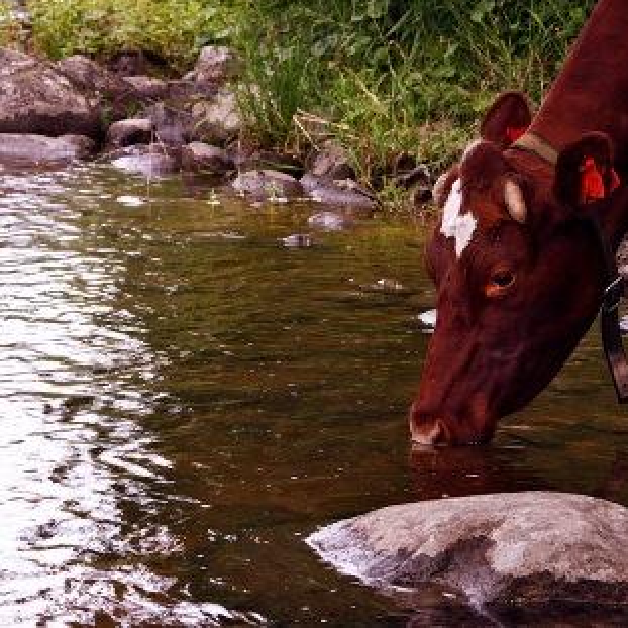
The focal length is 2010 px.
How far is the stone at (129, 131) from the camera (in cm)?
1361.7
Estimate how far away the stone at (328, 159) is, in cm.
1190.6
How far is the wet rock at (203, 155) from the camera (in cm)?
1280.5
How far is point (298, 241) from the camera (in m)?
10.055
